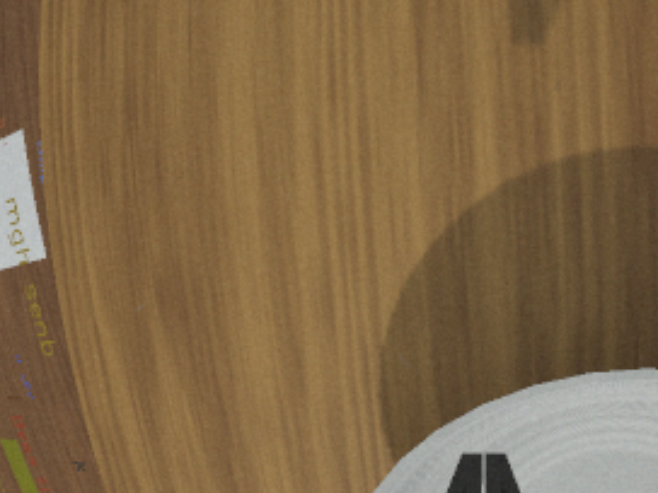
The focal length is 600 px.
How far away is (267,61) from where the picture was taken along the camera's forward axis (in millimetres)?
209

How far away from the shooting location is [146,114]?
0.760ft

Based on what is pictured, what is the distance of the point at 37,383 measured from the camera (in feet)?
0.940

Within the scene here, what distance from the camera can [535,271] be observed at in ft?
0.615

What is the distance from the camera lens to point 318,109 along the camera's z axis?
0.672ft

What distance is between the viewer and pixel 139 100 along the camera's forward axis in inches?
9.13

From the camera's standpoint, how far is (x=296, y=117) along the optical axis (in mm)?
208

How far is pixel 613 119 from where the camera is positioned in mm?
170

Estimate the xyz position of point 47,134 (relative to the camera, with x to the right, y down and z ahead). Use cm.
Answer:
(-13.2, -4.8, 25.4)

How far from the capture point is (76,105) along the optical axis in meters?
0.245
